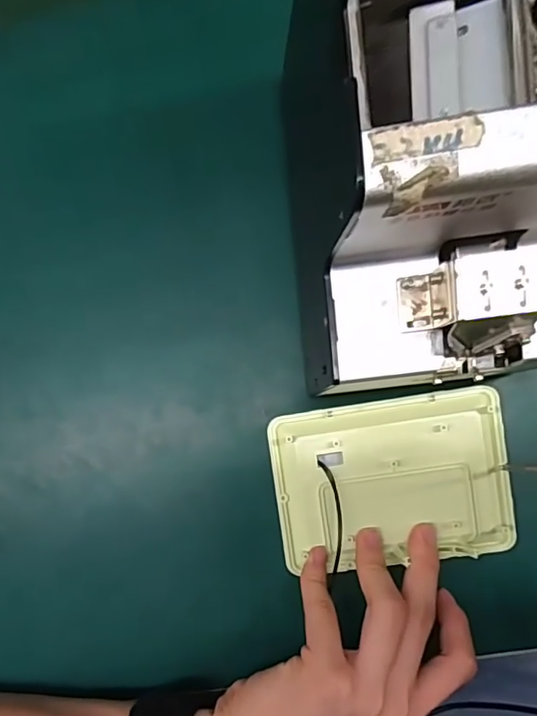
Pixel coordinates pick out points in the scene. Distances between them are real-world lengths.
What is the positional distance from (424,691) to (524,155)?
9.86 inches

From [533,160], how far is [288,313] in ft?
0.544

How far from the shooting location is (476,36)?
232mm

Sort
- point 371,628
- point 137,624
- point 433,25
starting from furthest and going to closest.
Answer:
point 137,624 > point 371,628 > point 433,25

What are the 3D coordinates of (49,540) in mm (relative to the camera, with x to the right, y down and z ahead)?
(-143, 119, 301)

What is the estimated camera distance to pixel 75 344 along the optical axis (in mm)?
328

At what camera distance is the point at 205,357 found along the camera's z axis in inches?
13.13

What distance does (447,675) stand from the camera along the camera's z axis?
0.266 meters

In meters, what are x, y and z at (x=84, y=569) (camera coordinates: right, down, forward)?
(-0.121, 0.139, 0.302)

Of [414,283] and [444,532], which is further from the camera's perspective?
[444,532]

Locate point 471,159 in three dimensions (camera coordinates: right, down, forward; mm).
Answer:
(64, -61, 200)

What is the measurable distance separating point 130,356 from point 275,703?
22.1cm

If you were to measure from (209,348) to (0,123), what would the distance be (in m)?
0.195

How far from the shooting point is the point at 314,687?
0.227 m

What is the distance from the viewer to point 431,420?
317mm

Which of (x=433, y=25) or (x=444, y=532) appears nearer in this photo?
(x=433, y=25)

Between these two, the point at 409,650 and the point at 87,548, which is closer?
the point at 409,650

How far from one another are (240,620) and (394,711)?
10.9 cm

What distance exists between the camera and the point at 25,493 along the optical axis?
0.302m

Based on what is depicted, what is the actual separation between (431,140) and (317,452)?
0.168 metres

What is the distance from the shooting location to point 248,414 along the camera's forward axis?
0.325 m

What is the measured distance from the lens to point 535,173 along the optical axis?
20.4 centimetres

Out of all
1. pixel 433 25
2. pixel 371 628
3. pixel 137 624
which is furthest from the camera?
pixel 137 624
